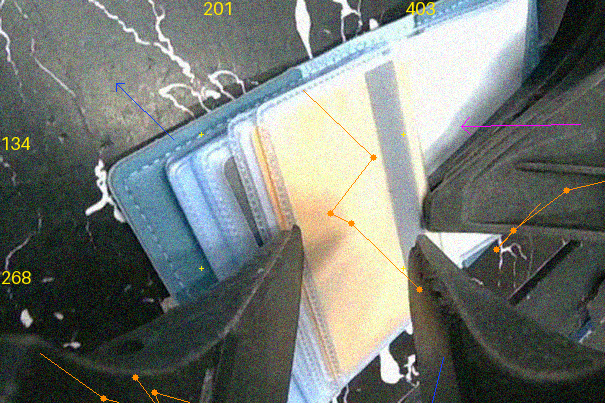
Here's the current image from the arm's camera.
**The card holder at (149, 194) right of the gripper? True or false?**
false

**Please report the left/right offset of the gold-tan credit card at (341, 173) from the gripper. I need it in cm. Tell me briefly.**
Looks like 0.3 cm left.

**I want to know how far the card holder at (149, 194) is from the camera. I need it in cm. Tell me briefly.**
It's about 13.2 cm away.

